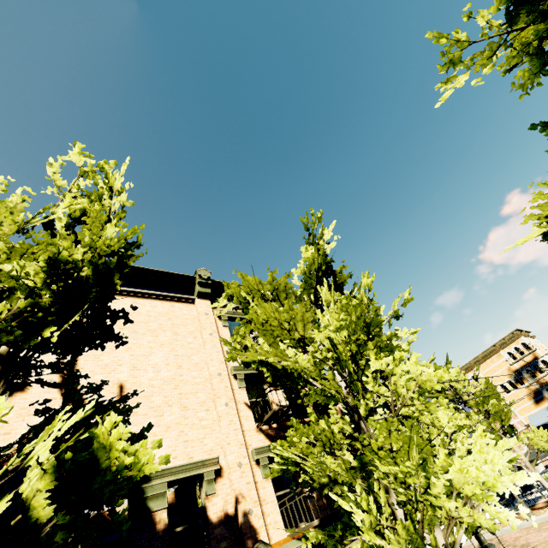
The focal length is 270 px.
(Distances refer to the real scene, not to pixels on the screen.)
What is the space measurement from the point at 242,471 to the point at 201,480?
1.19 metres

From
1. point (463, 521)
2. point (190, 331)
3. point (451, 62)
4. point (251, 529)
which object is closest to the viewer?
point (463, 521)

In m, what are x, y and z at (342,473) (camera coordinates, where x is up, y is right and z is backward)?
(-3.91, 1.34, -5.38)

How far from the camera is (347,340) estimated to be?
6551 mm

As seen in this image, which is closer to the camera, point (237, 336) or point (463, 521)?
point (463, 521)

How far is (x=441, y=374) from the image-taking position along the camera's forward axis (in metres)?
4.96

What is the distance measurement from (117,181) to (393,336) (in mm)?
7942

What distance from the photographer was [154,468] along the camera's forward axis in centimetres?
308

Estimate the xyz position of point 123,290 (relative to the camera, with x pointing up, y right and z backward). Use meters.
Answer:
(-0.68, -6.10, -11.12)

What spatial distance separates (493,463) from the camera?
552cm

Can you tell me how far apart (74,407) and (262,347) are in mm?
3965

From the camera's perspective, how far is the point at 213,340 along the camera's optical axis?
447 inches

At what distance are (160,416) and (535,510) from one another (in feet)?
85.1

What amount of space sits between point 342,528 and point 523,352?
134ft

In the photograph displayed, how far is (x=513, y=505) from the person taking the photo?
70.3 ft

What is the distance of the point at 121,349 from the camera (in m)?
9.35

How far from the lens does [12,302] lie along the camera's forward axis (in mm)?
3748

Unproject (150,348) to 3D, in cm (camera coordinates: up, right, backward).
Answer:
(-269, -449, -994)

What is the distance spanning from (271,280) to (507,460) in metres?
6.53

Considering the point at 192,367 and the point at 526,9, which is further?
the point at 192,367

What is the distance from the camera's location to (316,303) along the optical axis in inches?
361

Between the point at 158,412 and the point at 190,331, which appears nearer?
the point at 158,412

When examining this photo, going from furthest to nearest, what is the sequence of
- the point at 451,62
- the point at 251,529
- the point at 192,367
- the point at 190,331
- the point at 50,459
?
the point at 190,331 > the point at 192,367 > the point at 251,529 > the point at 451,62 > the point at 50,459
